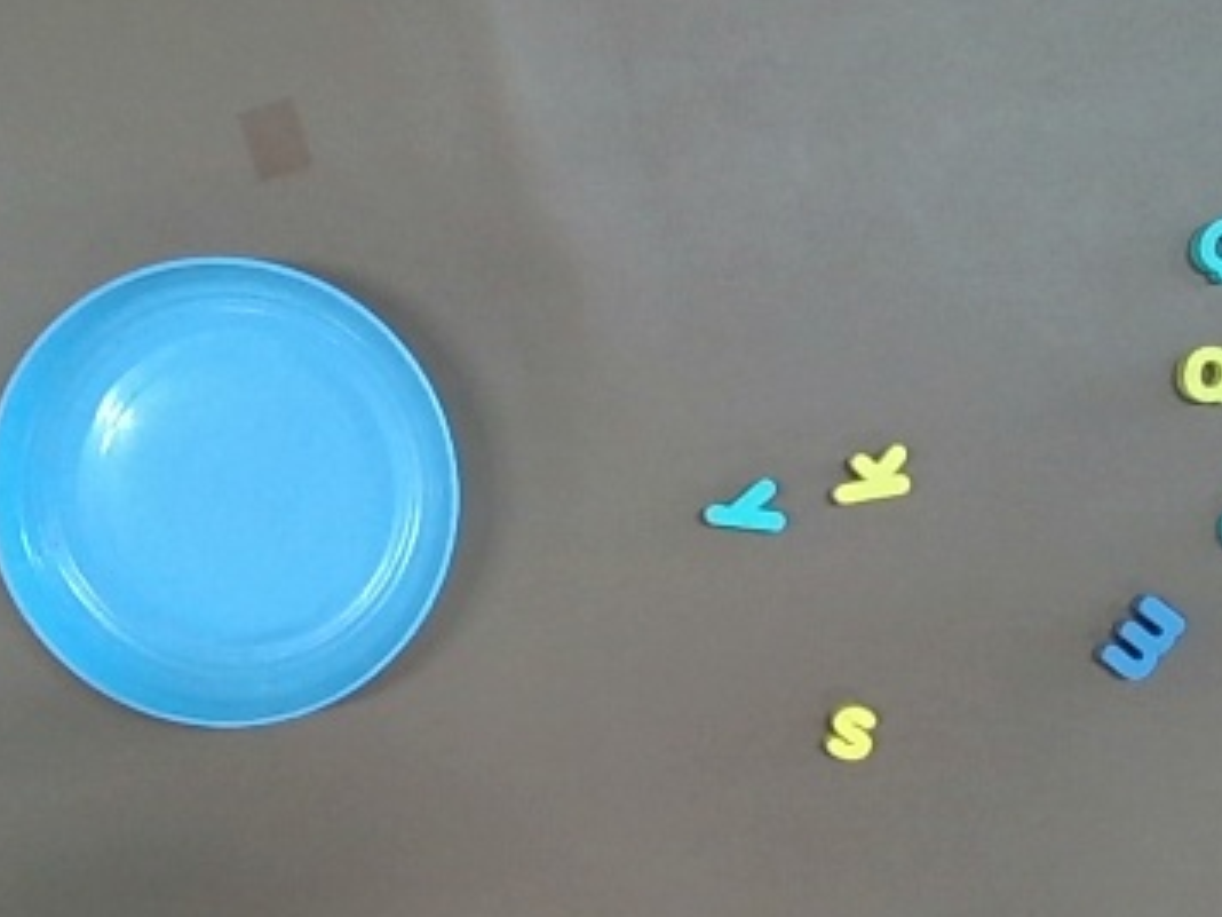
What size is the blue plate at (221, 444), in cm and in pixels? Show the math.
Physical span ≈ 19.8 cm
Edge pixels: (54, 323), (389, 658)
Span in pixels = sqrt((389 - 54)^2 + (658 - 323)^2) = 474 px
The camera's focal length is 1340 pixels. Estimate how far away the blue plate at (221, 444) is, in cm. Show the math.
Distance from the camera = focal length * physical span / span in pixels = 1340 * 19.8 / 474 = 56.0 cm
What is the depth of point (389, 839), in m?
0.604
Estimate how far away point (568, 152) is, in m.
0.570
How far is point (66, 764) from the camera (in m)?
0.595
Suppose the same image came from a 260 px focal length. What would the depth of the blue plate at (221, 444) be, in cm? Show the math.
Distance from the camera = focal length * physical span / span in pixels = 260 * 19.8 / 474 = 10.9 cm
